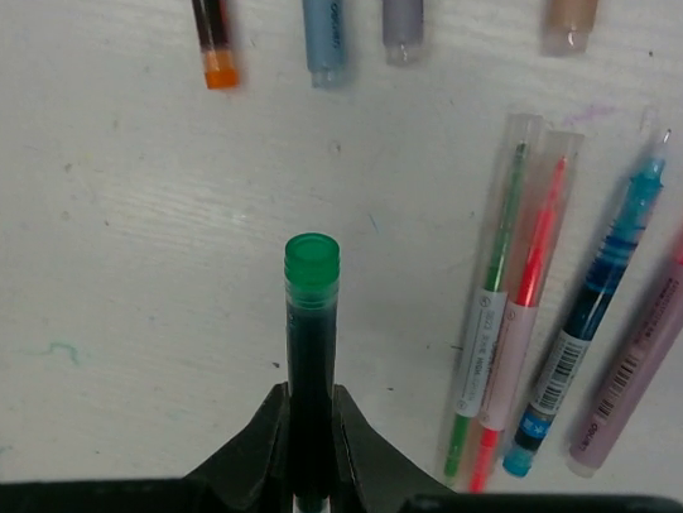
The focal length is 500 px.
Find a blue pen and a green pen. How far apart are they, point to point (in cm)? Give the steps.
Blue pen: pixel (612, 259), depth ≈ 14.6 cm
Green pen: pixel (525, 128), depth ≈ 14.3 cm
Gap across the image ≈ 4.7 cm
Depth gap = 14.6 - 14.3 = 0.3 cm
Straight-line distance = sqrt(gap across the image^2 + depth gap^2) = sqrt(4.7^2 + 0.3^2) = 4.7 cm
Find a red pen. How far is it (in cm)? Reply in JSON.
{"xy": [556, 171], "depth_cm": 14.4}
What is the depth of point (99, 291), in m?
0.200
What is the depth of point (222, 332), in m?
0.195
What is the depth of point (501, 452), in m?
0.185
